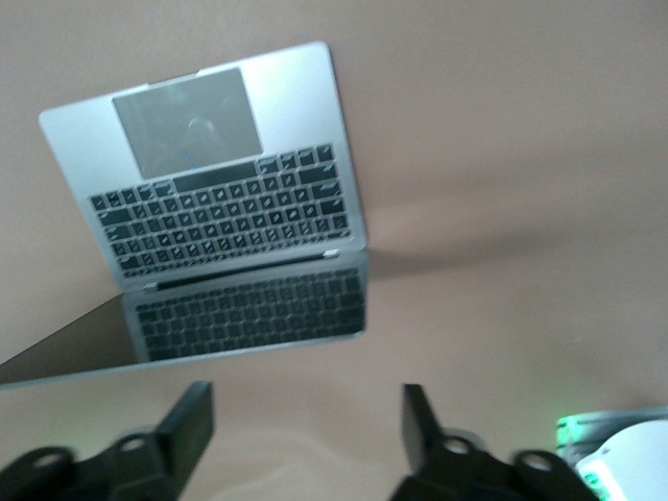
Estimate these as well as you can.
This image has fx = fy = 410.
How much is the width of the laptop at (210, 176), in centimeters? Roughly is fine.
About 30 cm

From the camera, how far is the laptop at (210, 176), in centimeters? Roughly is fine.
About 43 cm

